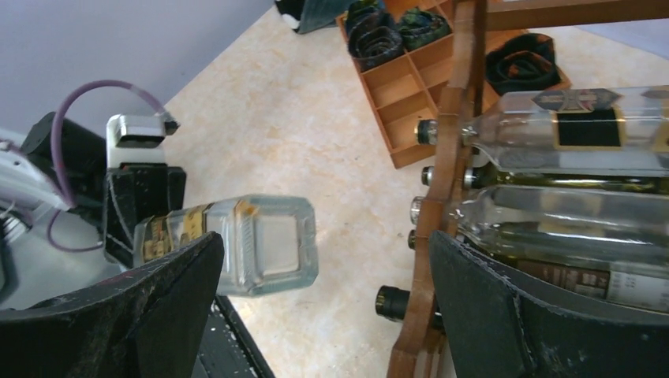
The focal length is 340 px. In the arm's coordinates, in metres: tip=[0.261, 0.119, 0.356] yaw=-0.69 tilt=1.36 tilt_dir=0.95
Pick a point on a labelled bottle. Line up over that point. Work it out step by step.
Labelled bottle: pixel (579, 131)
Spot straight below the gripper: (393, 306)
Gap right in the picture ≈ 0.176 m
Gap up in the picture ≈ 0.127 m
Picture right, in the arm's axes = (cos(yaw), sin(yaw)) = (cos(-0.69), sin(-0.69)) = (0.771, -0.637)
Picture up, in the arm's axes = (-sin(yaw), cos(yaw)) = (0.637, 0.771)
Move = gap right * picture right + gap up * picture up = 0.176 * (0.771, -0.637) + 0.127 * (0.637, 0.771) = (0.217, -0.014) m
Goal = tip + move = (0.261, 0.119) + (0.217, -0.014) = (0.478, 0.105) m
Distance to move = sqrt(0.217^2 + (-0.014)^2) = 0.217 m
Lined up before moving (within 0.02 m)? 0.217 >= 0.02, so no
